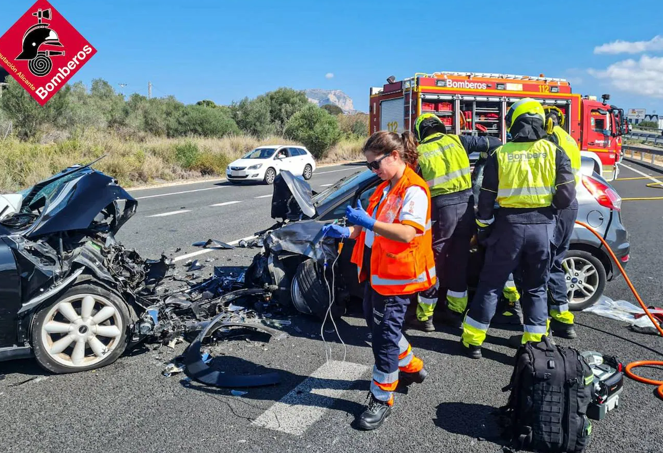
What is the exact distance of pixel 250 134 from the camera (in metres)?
38.8

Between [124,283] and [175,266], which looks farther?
[175,266]

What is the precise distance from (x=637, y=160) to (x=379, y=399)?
32.6m

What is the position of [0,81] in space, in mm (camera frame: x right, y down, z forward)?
(-33586, -14692, 51286)

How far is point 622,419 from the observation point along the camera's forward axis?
3.18 metres

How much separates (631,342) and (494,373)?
57.0 inches

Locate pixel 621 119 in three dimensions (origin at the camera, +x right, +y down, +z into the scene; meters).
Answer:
(9.94, -3.66, 17.62)

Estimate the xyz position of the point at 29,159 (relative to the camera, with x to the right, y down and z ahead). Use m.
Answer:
(-9.67, -2.15, 16.17)

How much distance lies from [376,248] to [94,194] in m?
2.53

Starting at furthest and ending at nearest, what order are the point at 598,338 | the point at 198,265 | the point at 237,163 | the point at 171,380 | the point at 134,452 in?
the point at 237,163 > the point at 198,265 > the point at 598,338 > the point at 171,380 > the point at 134,452

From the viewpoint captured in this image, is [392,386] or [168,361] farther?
[168,361]

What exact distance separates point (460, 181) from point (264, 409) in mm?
2601

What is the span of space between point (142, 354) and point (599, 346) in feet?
12.5

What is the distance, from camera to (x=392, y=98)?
19.0 metres

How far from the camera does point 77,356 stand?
3752 mm

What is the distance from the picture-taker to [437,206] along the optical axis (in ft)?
15.1

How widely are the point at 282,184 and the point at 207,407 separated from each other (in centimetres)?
264

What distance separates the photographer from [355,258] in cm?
326

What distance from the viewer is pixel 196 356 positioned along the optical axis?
3.86 meters

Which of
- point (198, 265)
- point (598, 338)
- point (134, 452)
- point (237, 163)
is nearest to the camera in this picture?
point (134, 452)

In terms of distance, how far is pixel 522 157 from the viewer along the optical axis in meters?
3.91

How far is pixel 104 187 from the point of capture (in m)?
4.35

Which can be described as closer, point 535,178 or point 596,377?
point 596,377
